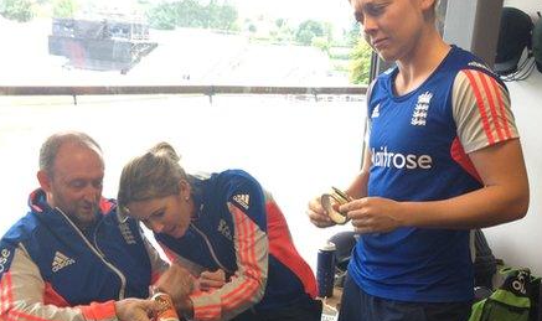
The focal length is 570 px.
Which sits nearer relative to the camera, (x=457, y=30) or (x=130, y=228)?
(x=130, y=228)

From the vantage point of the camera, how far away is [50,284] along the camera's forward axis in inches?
58.0

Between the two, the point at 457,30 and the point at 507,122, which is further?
the point at 457,30

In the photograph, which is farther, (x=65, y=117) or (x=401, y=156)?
(x=65, y=117)

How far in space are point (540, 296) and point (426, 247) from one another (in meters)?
1.14

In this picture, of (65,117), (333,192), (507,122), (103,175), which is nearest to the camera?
(507,122)

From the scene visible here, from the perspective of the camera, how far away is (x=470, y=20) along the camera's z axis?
202 cm

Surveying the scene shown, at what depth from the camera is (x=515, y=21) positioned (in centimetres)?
268

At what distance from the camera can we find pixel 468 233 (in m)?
1.24

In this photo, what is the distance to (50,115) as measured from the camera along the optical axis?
2.01 metres

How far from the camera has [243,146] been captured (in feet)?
8.41

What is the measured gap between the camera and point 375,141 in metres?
1.25

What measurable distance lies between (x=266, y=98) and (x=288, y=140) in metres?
0.24

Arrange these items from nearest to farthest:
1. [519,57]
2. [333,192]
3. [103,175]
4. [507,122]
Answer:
[507,122] → [333,192] → [103,175] → [519,57]

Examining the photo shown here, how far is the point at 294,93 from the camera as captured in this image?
2618mm

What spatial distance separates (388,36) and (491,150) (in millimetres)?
312

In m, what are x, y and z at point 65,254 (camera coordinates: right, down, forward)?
(-0.55, 0.25, 1.50)

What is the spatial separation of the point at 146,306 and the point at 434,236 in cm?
72

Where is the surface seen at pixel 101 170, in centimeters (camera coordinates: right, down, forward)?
(-47, 3, 155)

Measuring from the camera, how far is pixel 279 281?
1.68 metres

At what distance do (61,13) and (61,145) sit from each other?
2.17ft

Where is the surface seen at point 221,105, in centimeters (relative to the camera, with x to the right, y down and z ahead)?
(-21, -23, 244)

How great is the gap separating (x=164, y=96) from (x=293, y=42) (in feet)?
2.27
